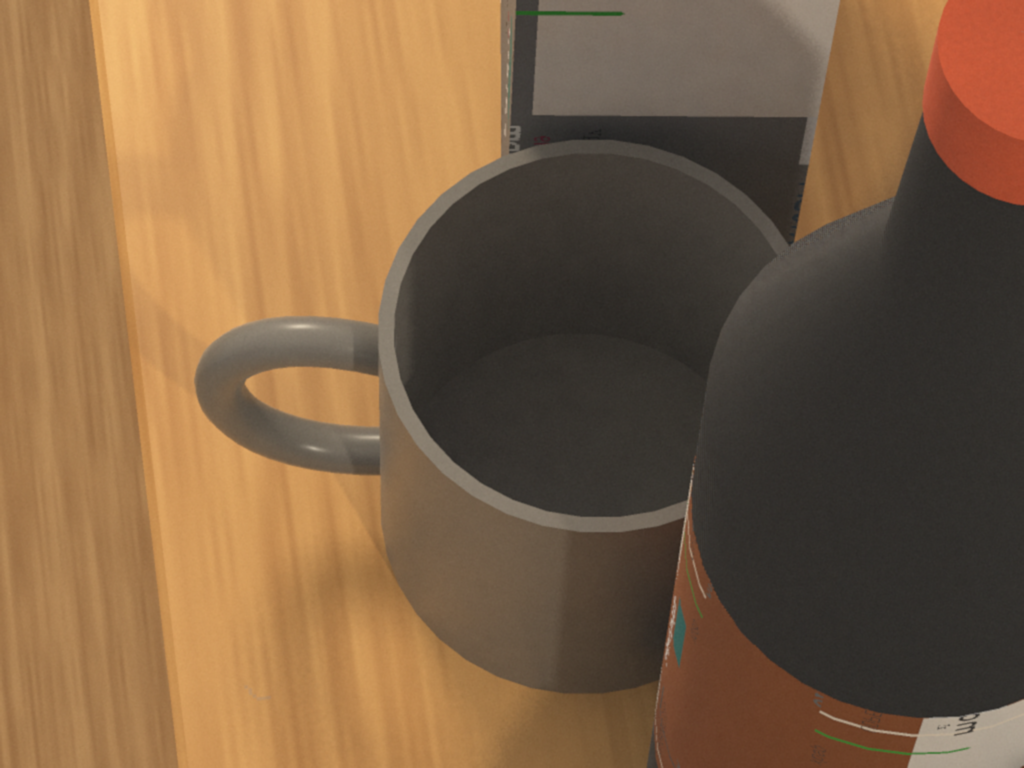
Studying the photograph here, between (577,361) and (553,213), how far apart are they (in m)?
0.056

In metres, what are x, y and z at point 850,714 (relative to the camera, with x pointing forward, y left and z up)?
(0.652, -0.055, -0.054)

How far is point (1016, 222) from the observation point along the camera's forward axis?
0.542 meters

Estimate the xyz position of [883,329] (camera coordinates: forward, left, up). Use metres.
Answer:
(0.585, -0.055, 0.008)

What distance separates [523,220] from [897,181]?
11.0cm

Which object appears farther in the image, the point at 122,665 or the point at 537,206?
the point at 122,665

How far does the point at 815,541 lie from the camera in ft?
2.008

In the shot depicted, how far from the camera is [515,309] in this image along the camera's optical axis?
2.699ft

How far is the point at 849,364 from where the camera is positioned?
593 millimetres

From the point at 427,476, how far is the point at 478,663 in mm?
74

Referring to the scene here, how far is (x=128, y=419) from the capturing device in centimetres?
152.0

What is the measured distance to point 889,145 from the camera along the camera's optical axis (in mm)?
865

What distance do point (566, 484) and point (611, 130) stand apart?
0.085 m

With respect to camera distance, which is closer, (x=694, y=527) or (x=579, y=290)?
(x=694, y=527)

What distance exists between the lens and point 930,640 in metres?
0.618

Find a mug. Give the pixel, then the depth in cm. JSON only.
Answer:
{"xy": [532, 395], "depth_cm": 83.2}

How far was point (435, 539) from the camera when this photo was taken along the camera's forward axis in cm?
76.9

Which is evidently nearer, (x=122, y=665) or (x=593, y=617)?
(x=593, y=617)
